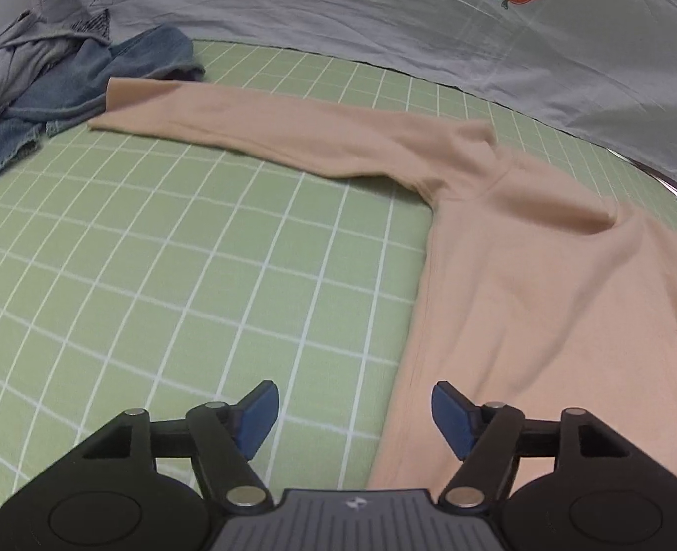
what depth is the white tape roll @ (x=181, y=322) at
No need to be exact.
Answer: No white tape roll visible.
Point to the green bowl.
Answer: No green bowl visible.
Give me the depth of pixel (x=633, y=156). No need to be exact.
Answer: Around 47 cm.
The peach long-sleeved shirt @ (x=544, y=297) is less than 46 cm from camera, true?
Answer: Yes.
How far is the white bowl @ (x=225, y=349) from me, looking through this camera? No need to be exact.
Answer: No white bowl in view.
Can you see a green grid mat?
Answer: Yes.
Verify: pixel (x=477, y=306) has smaller depth from the camera than pixel (x=208, y=324).
Answer: No.
